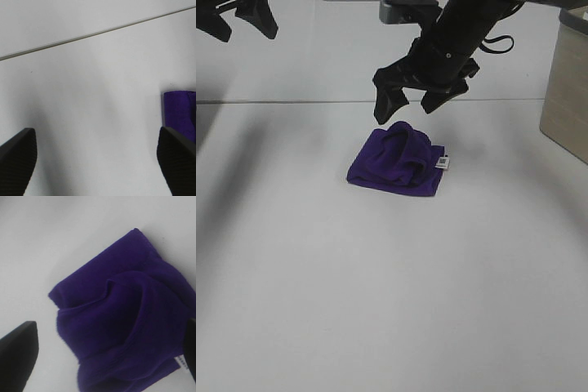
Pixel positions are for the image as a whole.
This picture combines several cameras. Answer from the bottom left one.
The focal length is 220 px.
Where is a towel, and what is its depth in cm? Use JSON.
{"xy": [127, 326], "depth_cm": 19.9}
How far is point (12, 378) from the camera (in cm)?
9.2
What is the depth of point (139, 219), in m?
0.23
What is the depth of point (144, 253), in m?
0.21
